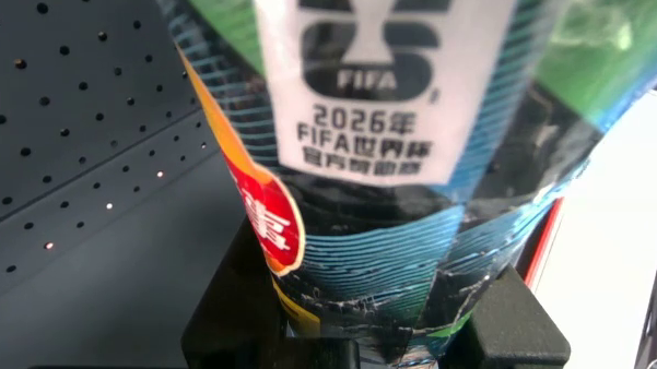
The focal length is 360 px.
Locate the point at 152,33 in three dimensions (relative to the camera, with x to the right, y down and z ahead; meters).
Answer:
(-0.127, -0.110, 0.256)

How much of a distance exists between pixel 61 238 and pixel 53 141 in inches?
3.20

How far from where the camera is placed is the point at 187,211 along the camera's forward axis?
359 millimetres

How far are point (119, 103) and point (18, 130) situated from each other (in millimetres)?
64

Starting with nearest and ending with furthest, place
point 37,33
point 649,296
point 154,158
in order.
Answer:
point 37,33, point 154,158, point 649,296

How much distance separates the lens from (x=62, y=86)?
0.23m

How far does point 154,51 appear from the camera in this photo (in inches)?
10.38

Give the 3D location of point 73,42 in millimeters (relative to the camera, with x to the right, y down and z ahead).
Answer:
(-159, -89, 219)

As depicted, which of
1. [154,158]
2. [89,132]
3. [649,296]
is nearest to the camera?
[89,132]

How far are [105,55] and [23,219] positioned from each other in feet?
0.42

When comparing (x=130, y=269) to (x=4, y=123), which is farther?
(x=130, y=269)

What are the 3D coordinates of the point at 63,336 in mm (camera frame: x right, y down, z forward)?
(-229, 132, 302)

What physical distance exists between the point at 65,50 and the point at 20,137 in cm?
6.1

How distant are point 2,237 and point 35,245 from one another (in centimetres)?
2.2

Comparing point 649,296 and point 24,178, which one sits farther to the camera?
point 649,296

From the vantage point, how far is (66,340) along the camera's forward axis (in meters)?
0.31

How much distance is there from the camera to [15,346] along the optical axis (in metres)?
0.27

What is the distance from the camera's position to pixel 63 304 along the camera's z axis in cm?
29.0

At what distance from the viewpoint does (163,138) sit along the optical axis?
12.03 inches

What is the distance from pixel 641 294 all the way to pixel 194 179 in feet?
1.75

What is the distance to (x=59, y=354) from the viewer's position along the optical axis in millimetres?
307

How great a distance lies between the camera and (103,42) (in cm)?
23.2

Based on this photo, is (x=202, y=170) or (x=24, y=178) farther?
(x=202, y=170)
